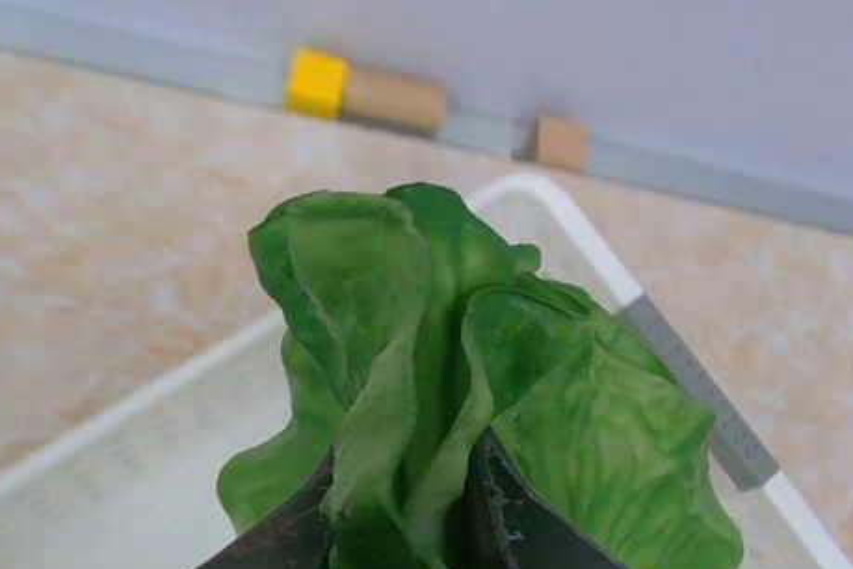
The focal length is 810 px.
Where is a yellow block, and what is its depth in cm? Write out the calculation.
Location: (316, 79)
Opposite edges: (310, 113), (322, 53)
Apparent span = sqrt((322 - 310)^2 + (113 - 53)^2) = 61 px
Real span: about 3.0 cm
Depth = focal length * real span / apparent span = 810 * 3.0 / 61 = 39.8 cm
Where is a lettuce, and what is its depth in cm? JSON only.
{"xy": [443, 344], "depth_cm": 12.9}
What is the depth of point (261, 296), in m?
0.347
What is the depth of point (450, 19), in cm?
36.1
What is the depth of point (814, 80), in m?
0.376
